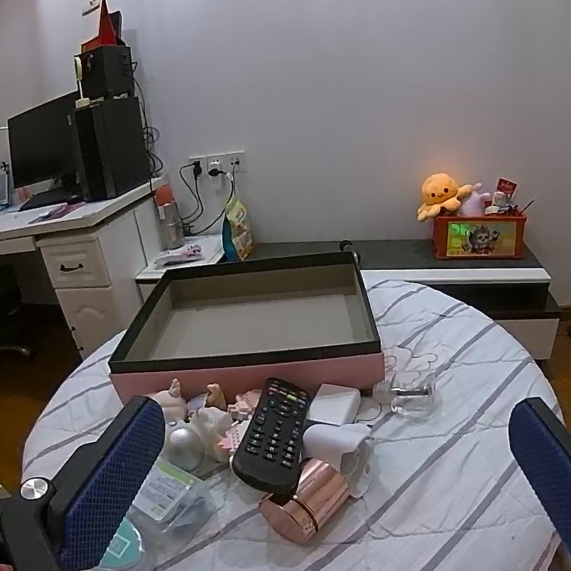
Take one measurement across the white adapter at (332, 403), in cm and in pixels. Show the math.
Physical size ≈ 4.2 cm
Endpoints: (313, 400), (358, 409)
Size in pixels = √((358 − 313)² + (409 − 400)²) = 46 px
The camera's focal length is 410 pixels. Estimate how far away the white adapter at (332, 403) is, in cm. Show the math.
Depth = focal length × physical size ÷ size in pixels = 410 × 4.2 ÷ 46 = 37.4 cm
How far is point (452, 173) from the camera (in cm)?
150.5
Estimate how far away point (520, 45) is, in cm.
125.2
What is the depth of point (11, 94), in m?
1.503
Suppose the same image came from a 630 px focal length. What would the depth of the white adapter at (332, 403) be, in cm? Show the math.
Depth = focal length × physical size ÷ size in pixels = 630 × 4.2 ÷ 46 = 57.5 cm
